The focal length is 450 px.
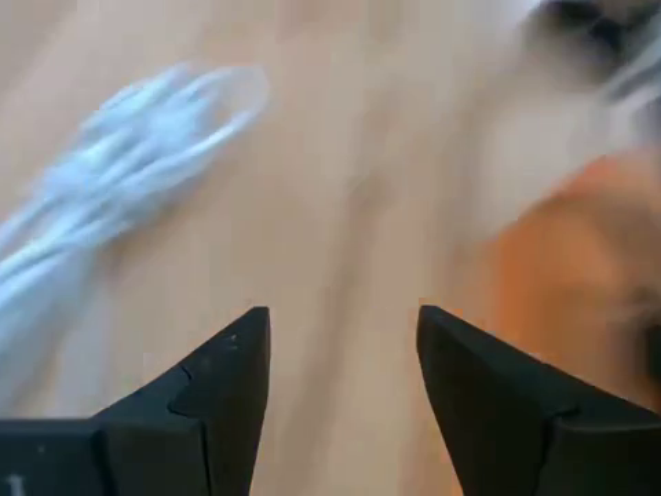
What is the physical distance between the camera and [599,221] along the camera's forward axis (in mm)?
167

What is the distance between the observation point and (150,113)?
17.0cm

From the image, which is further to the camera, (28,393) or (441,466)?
(441,466)

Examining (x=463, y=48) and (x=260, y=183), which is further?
(x=463, y=48)

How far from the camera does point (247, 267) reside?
16.9 cm

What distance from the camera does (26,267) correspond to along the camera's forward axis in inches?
5.27

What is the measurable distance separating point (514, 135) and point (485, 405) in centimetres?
22.4

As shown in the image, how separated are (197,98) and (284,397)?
0.412 feet

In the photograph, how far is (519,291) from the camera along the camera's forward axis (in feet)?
0.650

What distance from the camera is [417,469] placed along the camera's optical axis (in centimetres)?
17.0

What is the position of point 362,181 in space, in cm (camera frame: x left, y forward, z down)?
(-1.4, 20.7, -3.1)

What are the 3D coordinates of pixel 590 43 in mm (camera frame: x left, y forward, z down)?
(-181, 324, -143)

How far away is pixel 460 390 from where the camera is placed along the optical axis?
3.28 inches

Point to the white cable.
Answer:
[91,179]

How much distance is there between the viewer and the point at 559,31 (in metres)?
0.325

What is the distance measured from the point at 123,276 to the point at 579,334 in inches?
6.29

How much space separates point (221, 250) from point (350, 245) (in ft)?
0.183

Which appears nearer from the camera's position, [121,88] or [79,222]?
[79,222]
